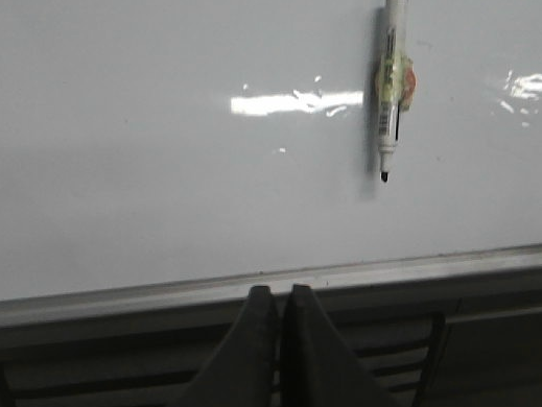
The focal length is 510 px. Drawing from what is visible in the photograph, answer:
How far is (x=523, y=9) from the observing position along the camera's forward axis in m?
0.373

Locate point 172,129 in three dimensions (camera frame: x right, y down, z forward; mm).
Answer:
(-68, -51, 357)

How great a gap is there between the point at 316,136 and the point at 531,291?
271 millimetres

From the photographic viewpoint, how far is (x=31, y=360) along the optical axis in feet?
1.458

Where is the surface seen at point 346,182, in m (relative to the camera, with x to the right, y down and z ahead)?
(0.056, -0.016, 0.379)

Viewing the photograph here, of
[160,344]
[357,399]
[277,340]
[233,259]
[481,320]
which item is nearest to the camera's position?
[357,399]

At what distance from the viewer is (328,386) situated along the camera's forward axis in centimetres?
7.6

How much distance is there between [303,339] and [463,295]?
0.415m

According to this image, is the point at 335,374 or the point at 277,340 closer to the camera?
the point at 335,374

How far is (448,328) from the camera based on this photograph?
51.1 centimetres

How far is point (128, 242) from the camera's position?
36.8 cm

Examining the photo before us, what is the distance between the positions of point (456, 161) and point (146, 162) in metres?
0.229

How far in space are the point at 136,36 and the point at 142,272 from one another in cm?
16.5

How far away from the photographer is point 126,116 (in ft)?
1.152

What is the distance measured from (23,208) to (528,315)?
18.27 inches

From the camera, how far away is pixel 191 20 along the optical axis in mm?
345

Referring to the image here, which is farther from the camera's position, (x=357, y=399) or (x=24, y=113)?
(x=24, y=113)

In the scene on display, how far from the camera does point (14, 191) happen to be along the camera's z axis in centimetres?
35.1

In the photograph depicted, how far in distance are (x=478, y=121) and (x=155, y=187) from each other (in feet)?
0.800

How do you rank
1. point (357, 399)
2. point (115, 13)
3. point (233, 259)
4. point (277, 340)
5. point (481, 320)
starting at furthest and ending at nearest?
point (481, 320) → point (233, 259) → point (115, 13) → point (277, 340) → point (357, 399)

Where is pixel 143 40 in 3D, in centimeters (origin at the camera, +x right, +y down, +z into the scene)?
(-8.6, -11.0, 34.4)

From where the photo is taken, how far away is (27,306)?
1.202ft

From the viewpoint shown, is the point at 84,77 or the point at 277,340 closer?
the point at 277,340
